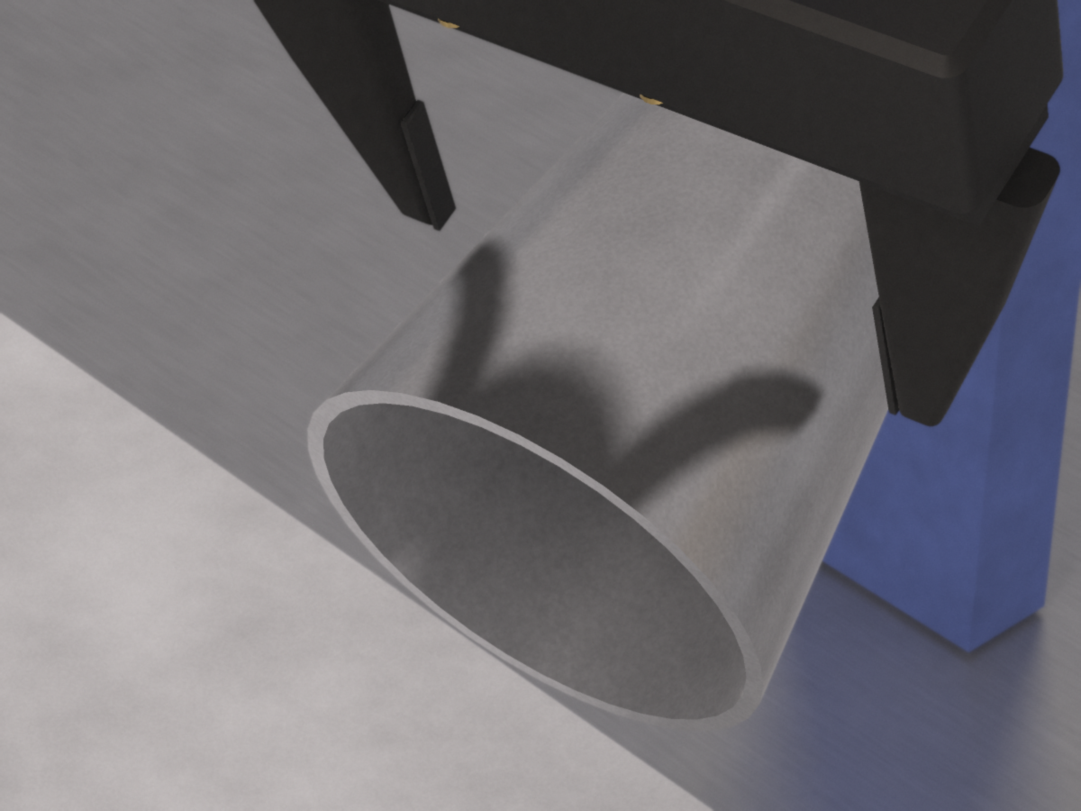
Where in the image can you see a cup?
(647,387)

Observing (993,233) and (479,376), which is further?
(479,376)

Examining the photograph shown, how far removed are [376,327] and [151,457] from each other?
4.669 feet

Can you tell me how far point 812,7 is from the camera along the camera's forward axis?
1.600 feet

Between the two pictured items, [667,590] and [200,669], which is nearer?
[667,590]

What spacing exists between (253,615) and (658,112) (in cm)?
44.1

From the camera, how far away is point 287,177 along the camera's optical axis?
2655 mm

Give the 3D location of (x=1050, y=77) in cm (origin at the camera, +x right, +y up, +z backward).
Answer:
(6.9, 4.4, -50.9)

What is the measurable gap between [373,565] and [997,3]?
1.814m

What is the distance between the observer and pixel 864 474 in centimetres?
222.6

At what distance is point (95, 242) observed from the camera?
2582 mm

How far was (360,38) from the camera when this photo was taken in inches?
22.74

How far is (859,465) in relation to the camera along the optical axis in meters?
0.599

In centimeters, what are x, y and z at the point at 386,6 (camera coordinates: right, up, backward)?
(-2.4, 6.1, -57.8)

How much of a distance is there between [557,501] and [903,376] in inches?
3.38

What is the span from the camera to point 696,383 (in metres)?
0.568

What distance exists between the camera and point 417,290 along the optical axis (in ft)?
8.325

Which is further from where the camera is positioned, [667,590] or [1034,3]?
[667,590]
